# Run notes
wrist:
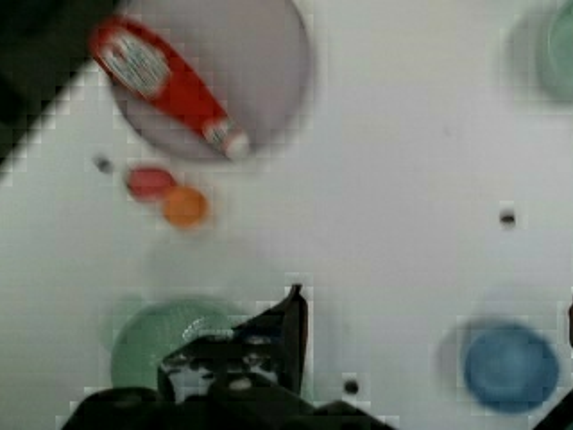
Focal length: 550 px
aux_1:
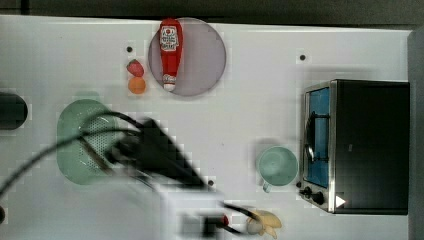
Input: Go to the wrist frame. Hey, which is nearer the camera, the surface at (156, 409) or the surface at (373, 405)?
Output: The surface at (156, 409).
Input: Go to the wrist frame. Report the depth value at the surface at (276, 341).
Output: 0.122 meters.
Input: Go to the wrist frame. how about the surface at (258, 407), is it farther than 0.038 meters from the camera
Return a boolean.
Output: True
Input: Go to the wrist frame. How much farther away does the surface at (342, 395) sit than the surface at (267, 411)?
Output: 0.519 meters.
